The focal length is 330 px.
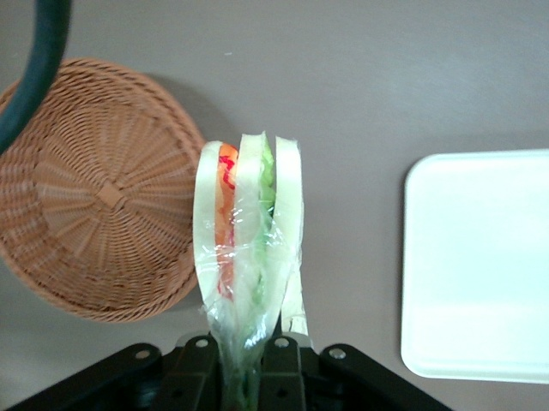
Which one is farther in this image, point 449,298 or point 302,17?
point 449,298

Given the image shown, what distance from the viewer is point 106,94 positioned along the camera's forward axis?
1.205ft

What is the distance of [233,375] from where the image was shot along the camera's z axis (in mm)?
118

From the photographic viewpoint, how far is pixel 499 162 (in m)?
0.34

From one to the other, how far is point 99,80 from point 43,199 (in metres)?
0.18

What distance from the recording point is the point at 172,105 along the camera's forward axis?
32.7 cm

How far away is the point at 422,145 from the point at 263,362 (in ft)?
1.04

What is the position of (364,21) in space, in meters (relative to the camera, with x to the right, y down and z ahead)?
(0.090, -0.193, 0.338)

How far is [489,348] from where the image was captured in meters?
0.39

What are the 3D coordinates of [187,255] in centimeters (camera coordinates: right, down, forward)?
(-10.5, 5.4, 38.9)

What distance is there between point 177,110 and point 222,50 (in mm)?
93

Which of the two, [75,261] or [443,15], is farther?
[75,261]

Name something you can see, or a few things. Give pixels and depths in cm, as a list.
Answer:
- sandwich (248,231): 13.4 cm
- tray (481,265): 36.7 cm
- basket (94,193): 40.4 cm

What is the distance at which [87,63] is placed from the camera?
1.089 feet

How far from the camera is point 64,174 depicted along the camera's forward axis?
40.6 centimetres

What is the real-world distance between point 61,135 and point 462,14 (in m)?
0.46

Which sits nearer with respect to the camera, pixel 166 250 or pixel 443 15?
pixel 443 15

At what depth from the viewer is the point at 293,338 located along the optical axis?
0.12 m
